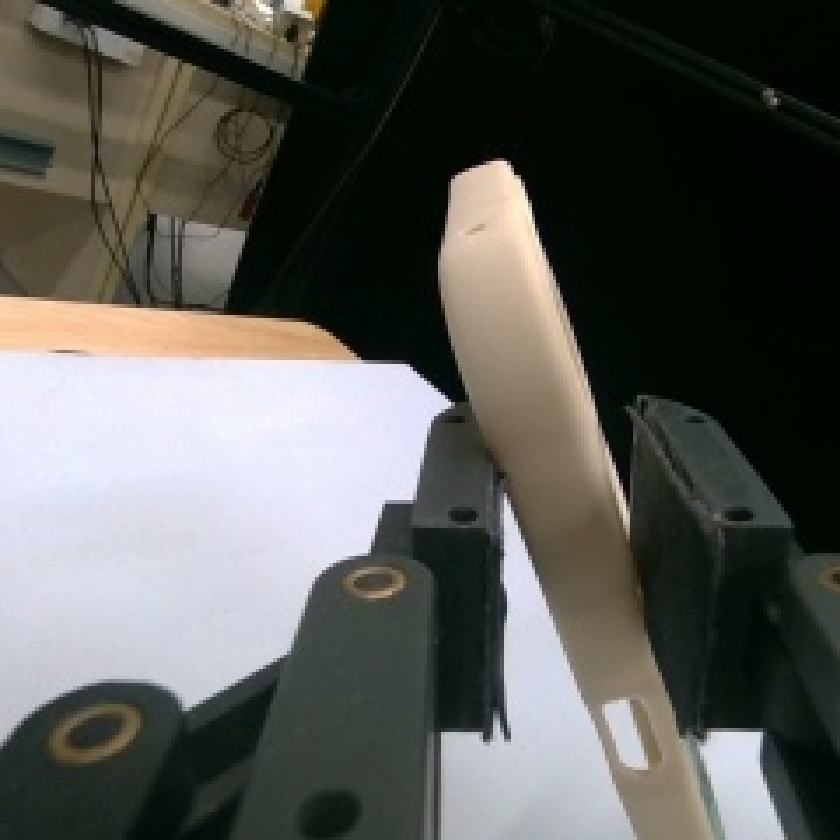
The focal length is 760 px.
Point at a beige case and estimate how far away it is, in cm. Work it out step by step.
Pixel: (519, 358)
Edge pixels: (518, 524), (622, 492)
Span in pixels = √((622 - 518)² + (524 - 492)²) = 109 px
Actual span ≈ 1.4 cm
Distance from the camera = focal length × actual span / span in pixels = 760 × 1.4 / 109 = 9.8 cm
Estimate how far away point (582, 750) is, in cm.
32.6
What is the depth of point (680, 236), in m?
1.218
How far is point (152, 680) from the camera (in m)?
0.252
